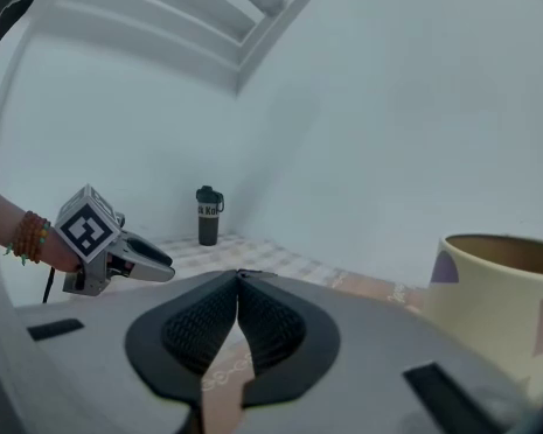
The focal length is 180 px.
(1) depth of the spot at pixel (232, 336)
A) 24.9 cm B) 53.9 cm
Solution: A) 24.9 cm
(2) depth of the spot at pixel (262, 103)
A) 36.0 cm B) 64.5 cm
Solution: B) 64.5 cm
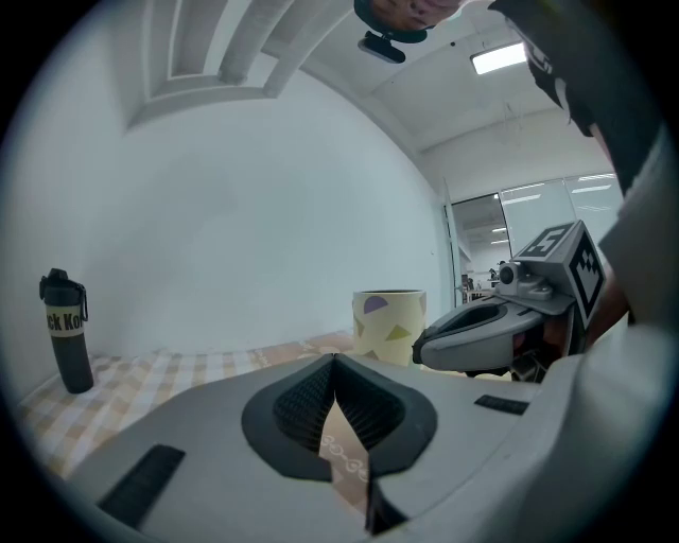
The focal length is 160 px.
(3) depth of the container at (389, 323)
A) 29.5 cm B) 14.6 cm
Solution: A) 29.5 cm
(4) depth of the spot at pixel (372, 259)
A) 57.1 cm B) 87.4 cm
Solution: B) 87.4 cm
